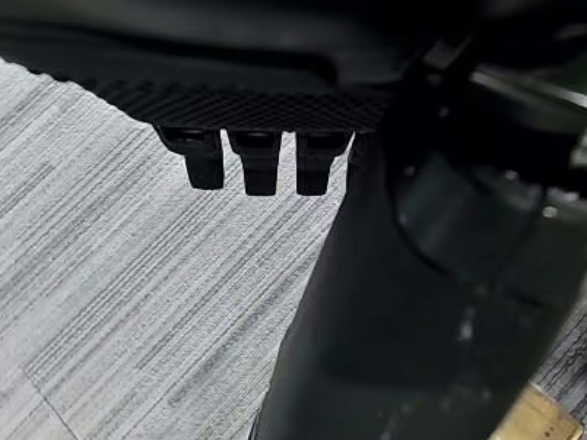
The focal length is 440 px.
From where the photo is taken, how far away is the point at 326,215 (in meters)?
0.636

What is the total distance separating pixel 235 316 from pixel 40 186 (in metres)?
0.390

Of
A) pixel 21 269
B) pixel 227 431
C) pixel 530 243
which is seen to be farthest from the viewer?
pixel 21 269

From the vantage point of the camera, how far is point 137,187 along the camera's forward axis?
69.1cm

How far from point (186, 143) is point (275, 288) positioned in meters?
0.509

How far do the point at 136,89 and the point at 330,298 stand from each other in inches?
1.72

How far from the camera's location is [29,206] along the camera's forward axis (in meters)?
0.707

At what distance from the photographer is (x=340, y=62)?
0.192 ft

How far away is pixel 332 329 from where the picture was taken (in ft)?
0.215

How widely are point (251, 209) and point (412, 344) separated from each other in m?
0.600

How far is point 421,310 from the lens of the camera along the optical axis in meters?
0.058

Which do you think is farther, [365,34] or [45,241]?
[45,241]

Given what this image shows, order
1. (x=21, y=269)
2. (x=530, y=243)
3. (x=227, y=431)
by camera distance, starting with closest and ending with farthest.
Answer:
(x=530, y=243) < (x=227, y=431) < (x=21, y=269)

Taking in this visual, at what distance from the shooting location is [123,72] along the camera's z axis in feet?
0.211

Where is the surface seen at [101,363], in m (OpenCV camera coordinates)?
(-0.270, 0.201, 0.613)

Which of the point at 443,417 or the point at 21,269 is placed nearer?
the point at 443,417

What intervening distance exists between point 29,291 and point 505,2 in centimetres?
75.2

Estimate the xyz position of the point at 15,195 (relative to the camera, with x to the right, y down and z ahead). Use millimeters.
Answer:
(-446, -39, 717)

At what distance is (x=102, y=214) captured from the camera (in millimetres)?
685

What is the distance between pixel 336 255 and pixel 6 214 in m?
0.791

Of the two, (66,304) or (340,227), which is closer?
(340,227)

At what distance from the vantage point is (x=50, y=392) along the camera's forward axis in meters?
0.610

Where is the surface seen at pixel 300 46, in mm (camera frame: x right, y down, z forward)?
(1, -21, 56)
